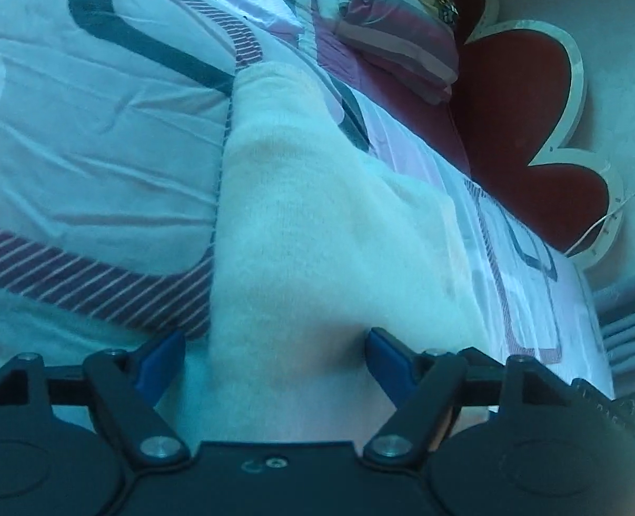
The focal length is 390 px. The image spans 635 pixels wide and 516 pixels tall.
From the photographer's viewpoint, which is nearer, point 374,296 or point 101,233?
point 101,233

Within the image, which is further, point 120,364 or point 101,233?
point 101,233

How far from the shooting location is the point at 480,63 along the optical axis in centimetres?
135.9

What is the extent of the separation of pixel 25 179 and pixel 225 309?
3.69 inches

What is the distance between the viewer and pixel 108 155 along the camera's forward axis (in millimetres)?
149

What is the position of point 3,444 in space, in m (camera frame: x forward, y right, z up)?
(0.048, -0.055, -0.035)

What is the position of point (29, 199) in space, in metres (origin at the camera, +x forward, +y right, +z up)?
(0.118, -0.107, 0.021)

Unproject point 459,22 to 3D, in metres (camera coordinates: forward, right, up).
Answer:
(1.463, 0.670, 1.044)

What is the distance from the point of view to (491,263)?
42.2 centimetres

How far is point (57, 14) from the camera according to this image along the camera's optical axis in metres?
0.151

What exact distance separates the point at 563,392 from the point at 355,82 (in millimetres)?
1070

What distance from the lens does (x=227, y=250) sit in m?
0.149

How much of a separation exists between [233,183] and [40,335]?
102 mm

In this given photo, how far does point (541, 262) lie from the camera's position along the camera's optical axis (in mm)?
590

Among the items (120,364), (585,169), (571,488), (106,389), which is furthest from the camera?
(585,169)

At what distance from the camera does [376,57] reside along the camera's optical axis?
114.4 cm

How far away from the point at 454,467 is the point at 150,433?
0.178ft

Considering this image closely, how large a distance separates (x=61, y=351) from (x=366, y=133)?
0.931 feet

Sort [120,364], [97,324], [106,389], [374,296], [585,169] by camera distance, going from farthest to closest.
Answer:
[585,169] > [374,296] > [97,324] > [120,364] > [106,389]

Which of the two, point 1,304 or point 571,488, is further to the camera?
point 1,304

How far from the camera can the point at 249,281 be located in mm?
137

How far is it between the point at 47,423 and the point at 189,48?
9.05 inches

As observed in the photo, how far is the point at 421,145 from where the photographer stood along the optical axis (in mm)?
406
